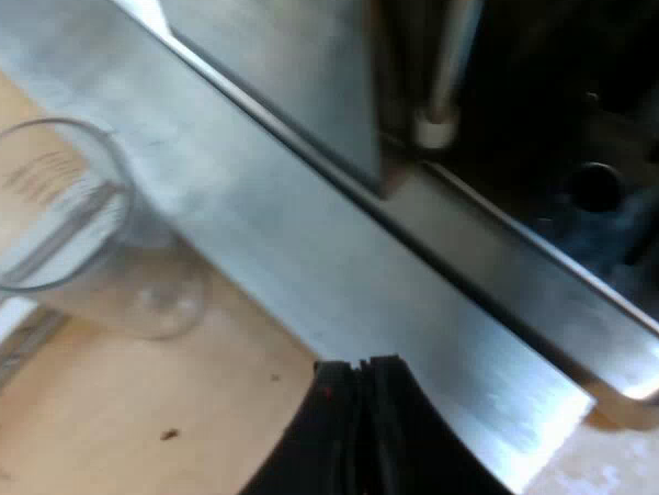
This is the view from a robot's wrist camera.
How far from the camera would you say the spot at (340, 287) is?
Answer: 234 millimetres
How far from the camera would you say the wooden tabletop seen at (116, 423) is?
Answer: 277 millimetres
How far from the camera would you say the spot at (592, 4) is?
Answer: 255 millimetres
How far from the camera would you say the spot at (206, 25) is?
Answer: 240 millimetres
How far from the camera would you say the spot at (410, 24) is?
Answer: 172 millimetres
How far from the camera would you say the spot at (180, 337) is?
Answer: 286 millimetres
